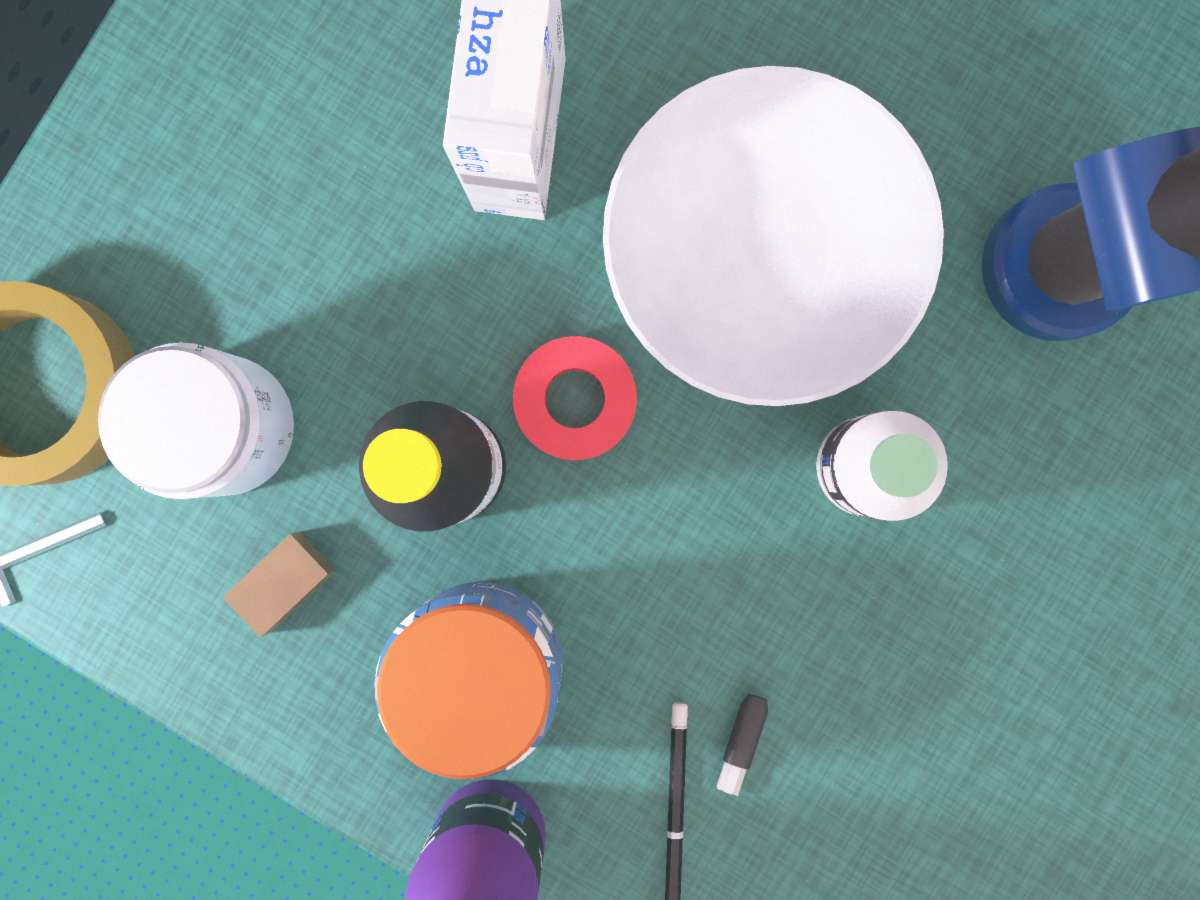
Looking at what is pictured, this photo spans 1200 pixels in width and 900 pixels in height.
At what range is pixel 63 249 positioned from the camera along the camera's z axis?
90.9cm

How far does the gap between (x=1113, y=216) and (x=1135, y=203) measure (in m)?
0.01

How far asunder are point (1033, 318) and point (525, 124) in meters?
0.31

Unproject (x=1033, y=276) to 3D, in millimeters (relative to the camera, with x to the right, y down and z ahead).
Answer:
(225, -90, 872)

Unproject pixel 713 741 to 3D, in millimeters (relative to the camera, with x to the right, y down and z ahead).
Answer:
(61, 157, 907)

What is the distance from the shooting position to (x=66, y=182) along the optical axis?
91.0cm

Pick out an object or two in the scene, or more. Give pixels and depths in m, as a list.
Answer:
- jar [470, 681]: 0.785 m

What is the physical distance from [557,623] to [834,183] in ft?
0.92

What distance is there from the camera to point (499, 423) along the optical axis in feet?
2.98

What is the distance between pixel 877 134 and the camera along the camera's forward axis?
2.855 ft

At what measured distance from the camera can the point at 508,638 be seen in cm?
78.5

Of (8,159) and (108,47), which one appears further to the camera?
(8,159)

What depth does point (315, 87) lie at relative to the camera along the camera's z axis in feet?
2.99

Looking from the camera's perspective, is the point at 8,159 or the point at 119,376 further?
the point at 8,159

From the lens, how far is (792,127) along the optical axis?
89.0 centimetres

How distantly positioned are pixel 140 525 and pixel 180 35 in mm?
266

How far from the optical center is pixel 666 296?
894 mm

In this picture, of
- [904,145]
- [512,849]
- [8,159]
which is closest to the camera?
[512,849]
